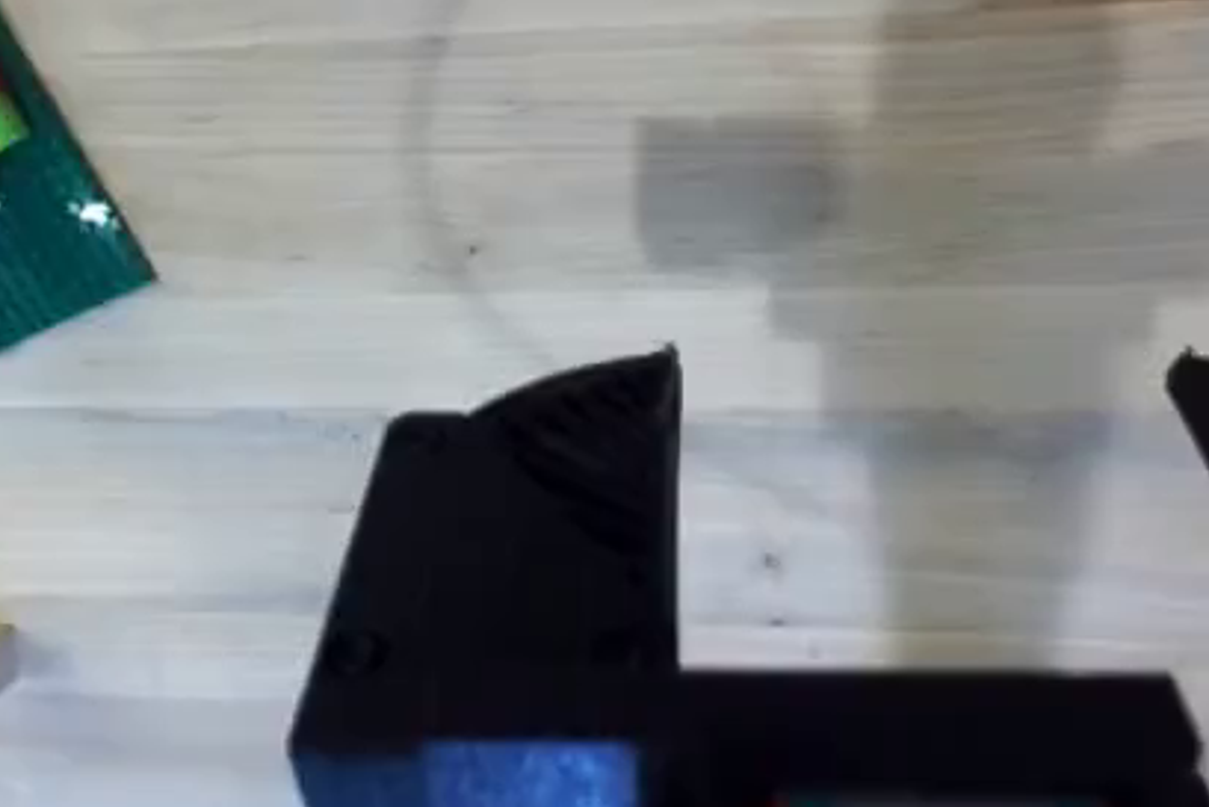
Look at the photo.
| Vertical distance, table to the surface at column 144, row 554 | 0.0 cm. |
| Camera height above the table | 36.4 cm. |
